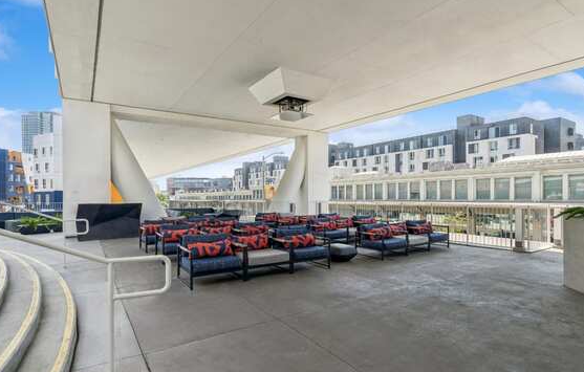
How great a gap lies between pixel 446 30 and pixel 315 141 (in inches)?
388

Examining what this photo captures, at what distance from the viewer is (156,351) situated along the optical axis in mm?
2825

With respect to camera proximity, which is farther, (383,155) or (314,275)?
(383,155)

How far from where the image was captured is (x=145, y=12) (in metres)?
5.21

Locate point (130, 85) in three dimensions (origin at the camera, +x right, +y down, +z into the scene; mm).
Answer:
(-4426, -2769, 8830)

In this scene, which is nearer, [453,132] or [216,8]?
[216,8]

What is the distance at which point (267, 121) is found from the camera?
43.0 ft

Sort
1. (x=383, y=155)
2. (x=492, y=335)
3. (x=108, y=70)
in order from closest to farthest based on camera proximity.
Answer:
(x=492, y=335), (x=108, y=70), (x=383, y=155)

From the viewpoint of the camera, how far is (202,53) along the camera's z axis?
6845 mm

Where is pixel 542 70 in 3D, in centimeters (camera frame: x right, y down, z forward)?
(623, -287, 787)

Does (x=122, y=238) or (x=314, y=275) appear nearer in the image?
(x=314, y=275)

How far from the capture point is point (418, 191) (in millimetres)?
24775

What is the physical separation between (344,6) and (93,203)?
9162mm

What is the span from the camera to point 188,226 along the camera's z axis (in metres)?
7.14

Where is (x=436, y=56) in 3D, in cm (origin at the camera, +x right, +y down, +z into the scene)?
(318, -286, 698)

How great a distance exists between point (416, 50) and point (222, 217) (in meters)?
7.98

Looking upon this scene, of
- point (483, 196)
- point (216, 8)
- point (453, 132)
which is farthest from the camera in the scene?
point (453, 132)

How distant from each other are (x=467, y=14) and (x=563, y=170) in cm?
1407

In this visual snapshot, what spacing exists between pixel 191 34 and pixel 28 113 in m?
78.9

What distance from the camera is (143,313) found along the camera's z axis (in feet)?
12.1

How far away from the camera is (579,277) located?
4.49 m

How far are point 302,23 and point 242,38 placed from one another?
1245 mm

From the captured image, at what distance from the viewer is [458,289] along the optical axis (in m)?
4.62
